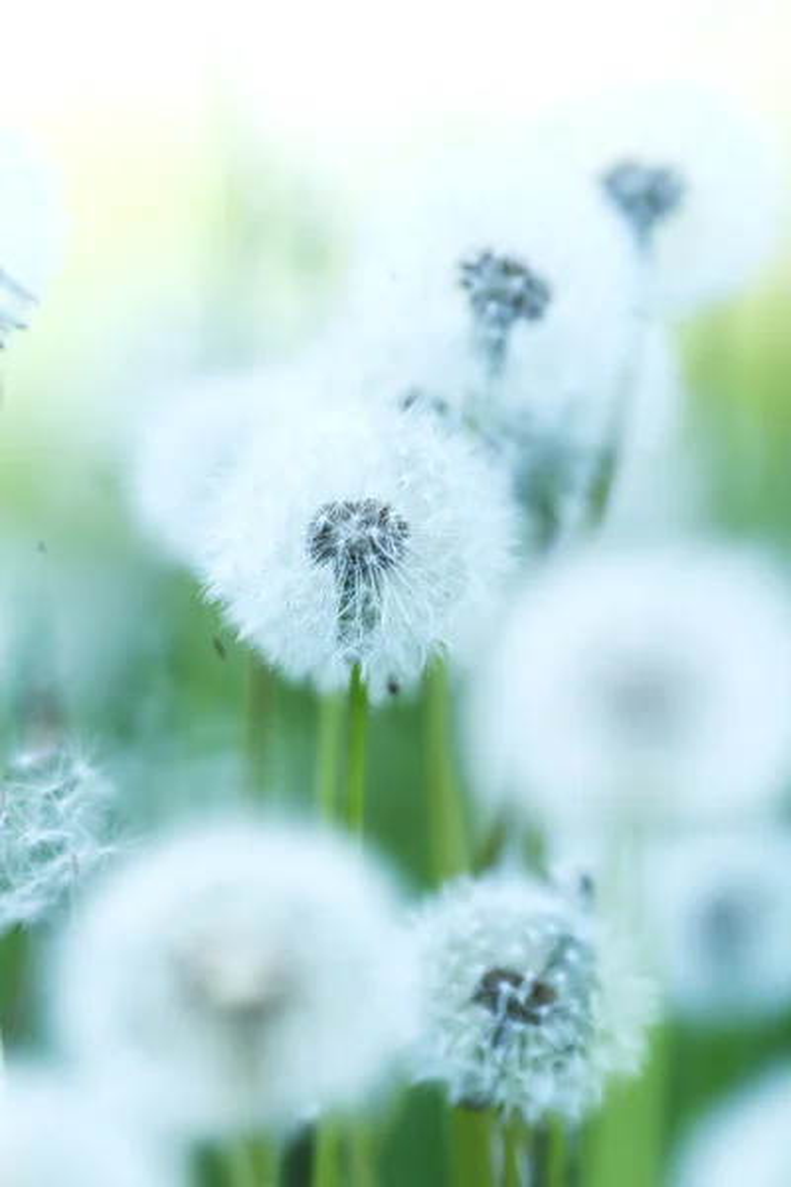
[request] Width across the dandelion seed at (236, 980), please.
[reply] Around 1.6 inches, I'd say.
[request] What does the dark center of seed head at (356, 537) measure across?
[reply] 0.5 inches
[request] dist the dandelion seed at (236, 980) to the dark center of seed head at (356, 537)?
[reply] roughly 2.5 inches
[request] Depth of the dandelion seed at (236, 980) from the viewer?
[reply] Looks like 14.5 inches.
